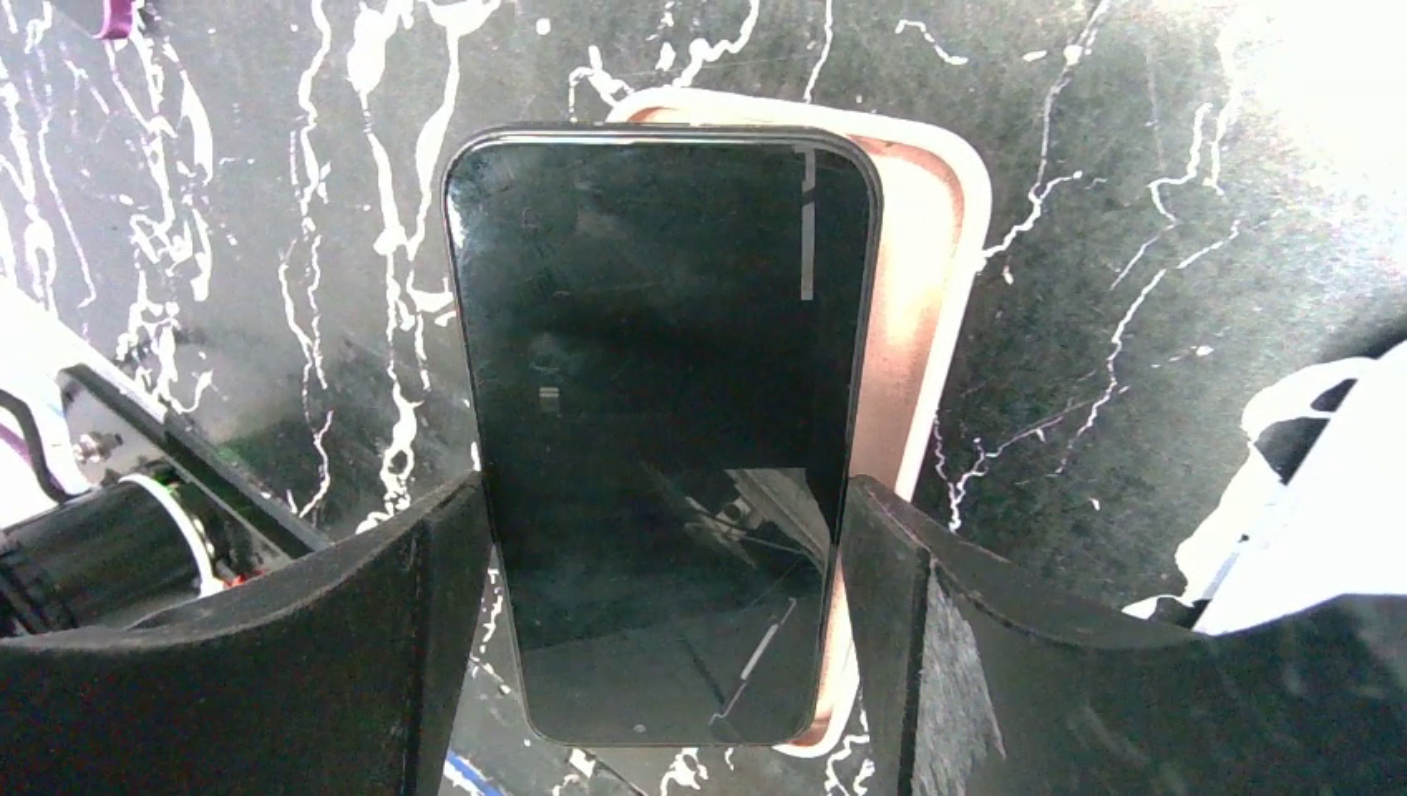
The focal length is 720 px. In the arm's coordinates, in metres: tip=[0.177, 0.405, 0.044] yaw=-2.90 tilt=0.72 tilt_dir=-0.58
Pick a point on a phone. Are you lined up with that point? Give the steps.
Phone: pixel (661, 247)
Spot straight below the gripper: (666, 490)
Gap right in the picture ~ 0.007 m
Gap up in the picture ~ 0.052 m
Picture right, in the arm's axes = (cos(yaw), sin(yaw)) = (cos(-2.90), sin(-2.90)) = (-0.971, -0.239)
Picture up, in the arm's axes = (-sin(yaw), cos(yaw)) = (0.239, -0.971)
Move = gap right * picture right + gap up * picture up = 0.007 * (-0.971, -0.239) + 0.052 * (0.239, -0.971) = (0.006, -0.052) m
New position = tip + move = (0.177, 0.405) + (0.006, -0.052) = (0.183, 0.353) m
Distance to move = sqrt(0.006**2 + (-0.052)**2) = 0.052 m
Lined up (within 0.02 m)? 0.052 >= 0.02, so no
